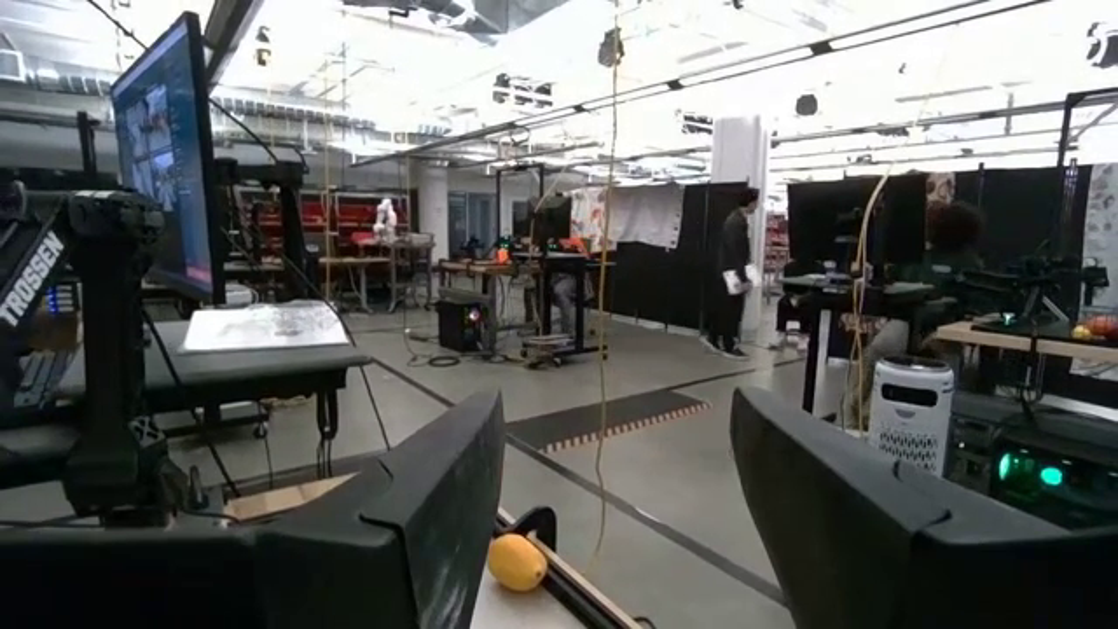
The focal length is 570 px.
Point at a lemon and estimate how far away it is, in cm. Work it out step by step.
Position in the image: (517, 561)
Opposite edges: (498, 580), (534, 544)
Size in the image = sqrt((534 - 498)^2 + (580 - 544)^2) = 51 px
Real size: about 5.0 cm
Depth = focal length * real size / size in the image = 570 * 5.0 / 51 = 55.9 cm
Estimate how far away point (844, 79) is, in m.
4.566
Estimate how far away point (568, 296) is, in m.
5.048
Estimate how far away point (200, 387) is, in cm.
92.9
